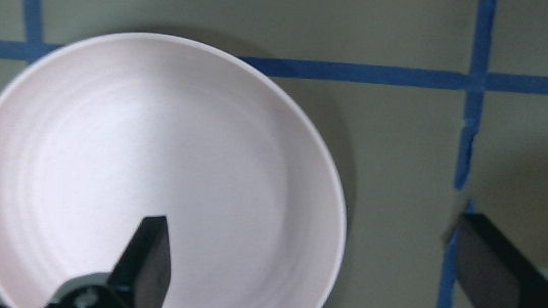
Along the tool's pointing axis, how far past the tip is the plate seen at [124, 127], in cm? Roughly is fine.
10
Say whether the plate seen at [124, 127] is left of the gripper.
Yes.
